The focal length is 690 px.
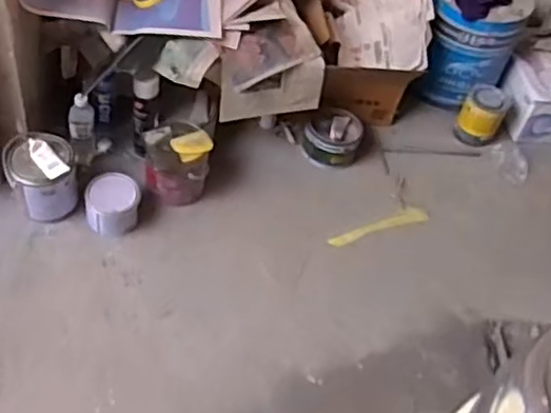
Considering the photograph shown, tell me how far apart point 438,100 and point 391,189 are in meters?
0.336

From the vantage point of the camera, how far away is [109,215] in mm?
1716

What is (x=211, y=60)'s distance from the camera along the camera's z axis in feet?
5.504

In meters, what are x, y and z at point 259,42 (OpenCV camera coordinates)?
(-0.044, -0.411, 1.705)

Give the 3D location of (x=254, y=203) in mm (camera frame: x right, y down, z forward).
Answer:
(-64, -9, 1872)

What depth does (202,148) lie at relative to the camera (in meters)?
1.713

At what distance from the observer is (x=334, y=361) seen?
1.584m

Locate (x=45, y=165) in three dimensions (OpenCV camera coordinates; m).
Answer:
(-0.561, -0.098, 1.607)

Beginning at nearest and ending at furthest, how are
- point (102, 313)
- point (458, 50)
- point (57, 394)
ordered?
point (57, 394)
point (102, 313)
point (458, 50)

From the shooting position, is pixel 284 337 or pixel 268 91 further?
pixel 268 91

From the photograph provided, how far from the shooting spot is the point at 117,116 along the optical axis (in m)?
1.906

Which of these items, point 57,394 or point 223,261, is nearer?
point 57,394

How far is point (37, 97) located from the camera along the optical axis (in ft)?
5.978

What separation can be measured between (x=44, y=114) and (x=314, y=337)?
96.8cm

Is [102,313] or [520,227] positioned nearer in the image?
[102,313]

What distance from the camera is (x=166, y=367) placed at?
5.067 feet

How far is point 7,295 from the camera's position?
1612 millimetres

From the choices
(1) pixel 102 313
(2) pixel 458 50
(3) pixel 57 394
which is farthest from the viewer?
(2) pixel 458 50

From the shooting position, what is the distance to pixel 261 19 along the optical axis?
1736 mm

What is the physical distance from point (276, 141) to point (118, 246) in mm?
591

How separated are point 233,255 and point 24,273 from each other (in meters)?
0.523

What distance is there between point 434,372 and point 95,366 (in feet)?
2.514

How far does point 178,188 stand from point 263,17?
49.0cm
